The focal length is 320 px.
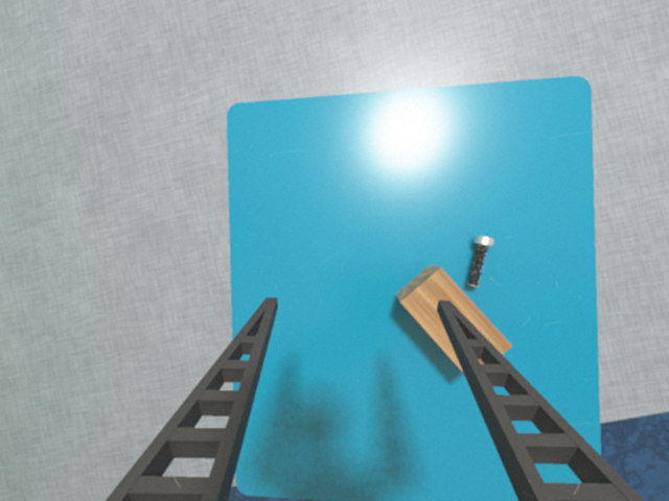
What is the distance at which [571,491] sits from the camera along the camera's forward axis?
0.07 meters

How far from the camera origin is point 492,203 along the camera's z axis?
0.27 meters

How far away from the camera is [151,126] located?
30.3 cm

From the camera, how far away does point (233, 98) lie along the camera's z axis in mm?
294

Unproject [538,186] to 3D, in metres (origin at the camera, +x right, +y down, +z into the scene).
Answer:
(0.170, -0.053, 0.263)

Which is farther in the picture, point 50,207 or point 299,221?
point 50,207

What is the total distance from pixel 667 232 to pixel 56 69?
0.57 metres

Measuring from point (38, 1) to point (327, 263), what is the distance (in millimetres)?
392

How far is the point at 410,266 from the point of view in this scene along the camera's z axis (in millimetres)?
274

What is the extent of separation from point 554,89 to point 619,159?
0.255 feet

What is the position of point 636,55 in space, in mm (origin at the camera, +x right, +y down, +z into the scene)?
(245, -158, 256)

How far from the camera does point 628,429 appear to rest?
3.444ft

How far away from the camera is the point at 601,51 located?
25.9 centimetres

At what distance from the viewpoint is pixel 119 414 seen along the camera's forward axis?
12.08 inches

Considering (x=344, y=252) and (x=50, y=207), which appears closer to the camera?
(x=344, y=252)

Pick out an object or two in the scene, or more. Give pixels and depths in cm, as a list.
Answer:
- bolt (480, 258): 25.8 cm
- block (428, 316): 23.2 cm

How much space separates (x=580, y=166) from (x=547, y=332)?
5.49 inches
